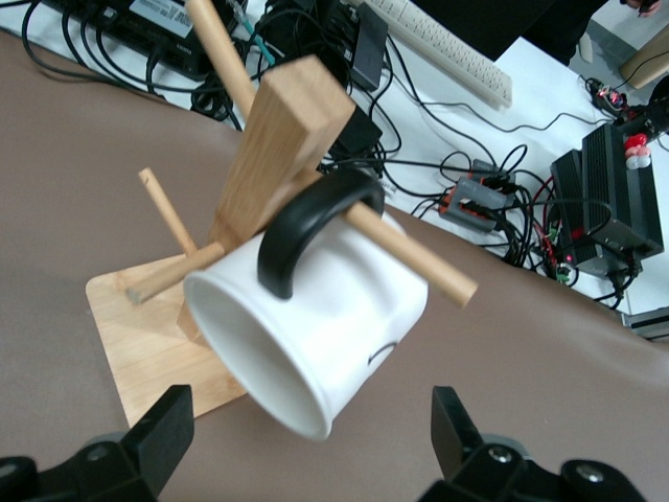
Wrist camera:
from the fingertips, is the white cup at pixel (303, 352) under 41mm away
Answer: yes
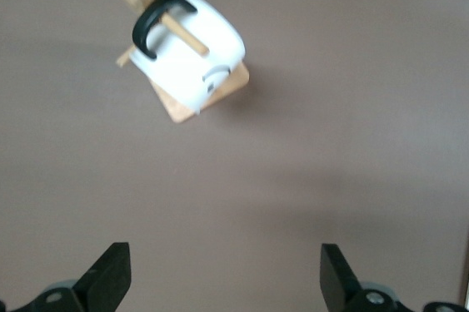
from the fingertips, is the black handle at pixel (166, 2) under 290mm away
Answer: yes
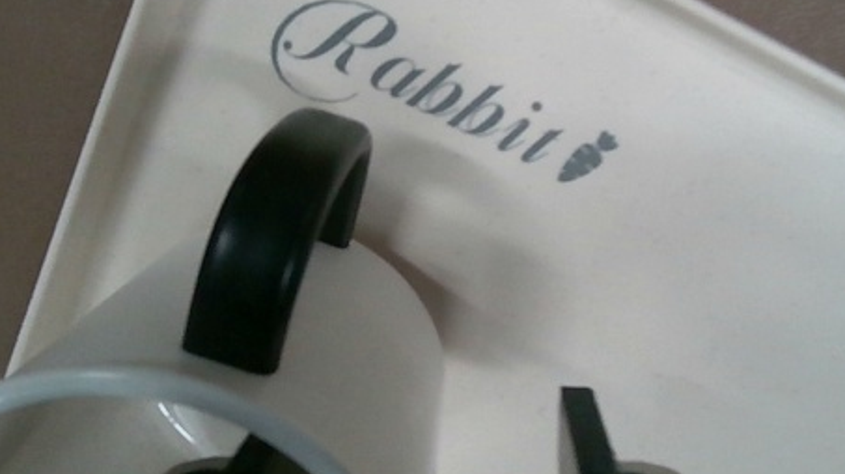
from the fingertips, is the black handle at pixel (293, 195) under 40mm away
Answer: no
